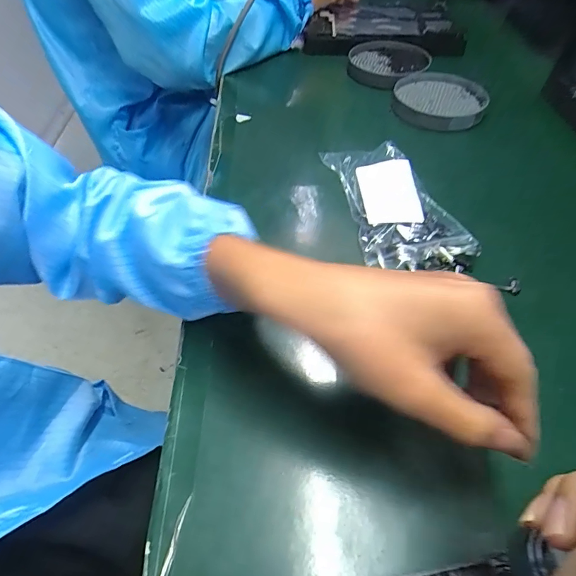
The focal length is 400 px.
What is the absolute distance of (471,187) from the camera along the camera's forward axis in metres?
0.55

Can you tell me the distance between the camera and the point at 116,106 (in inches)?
27.46

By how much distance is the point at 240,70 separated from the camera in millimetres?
574

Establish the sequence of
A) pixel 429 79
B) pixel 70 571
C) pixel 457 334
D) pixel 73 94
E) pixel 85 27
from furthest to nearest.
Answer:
pixel 73 94 → pixel 85 27 → pixel 429 79 → pixel 70 571 → pixel 457 334

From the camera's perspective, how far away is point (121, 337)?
1.19 m

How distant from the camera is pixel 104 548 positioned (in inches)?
10.42

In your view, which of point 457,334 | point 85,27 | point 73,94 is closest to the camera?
point 457,334

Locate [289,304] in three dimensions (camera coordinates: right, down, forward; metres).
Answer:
(0.001, 0.008, 0.194)

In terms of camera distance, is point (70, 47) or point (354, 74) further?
point (70, 47)

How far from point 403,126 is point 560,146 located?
0.19 meters

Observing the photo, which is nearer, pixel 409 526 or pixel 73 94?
pixel 409 526

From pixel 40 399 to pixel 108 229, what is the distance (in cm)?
13.1

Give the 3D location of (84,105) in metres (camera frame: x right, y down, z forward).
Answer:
(-0.364, -0.326, 0.714)

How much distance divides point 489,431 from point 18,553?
0.28 meters

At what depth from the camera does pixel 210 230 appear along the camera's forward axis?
241 mm

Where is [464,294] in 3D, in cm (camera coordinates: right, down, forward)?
(7.7, 0.3, 17.4)

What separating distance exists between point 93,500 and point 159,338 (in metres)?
0.95

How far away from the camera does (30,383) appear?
266mm

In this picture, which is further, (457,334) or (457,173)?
(457,173)

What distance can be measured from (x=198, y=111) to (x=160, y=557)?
763 millimetres

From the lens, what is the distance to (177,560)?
0.669 feet

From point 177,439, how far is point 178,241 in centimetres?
12.0

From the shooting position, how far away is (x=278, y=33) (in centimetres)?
60.4
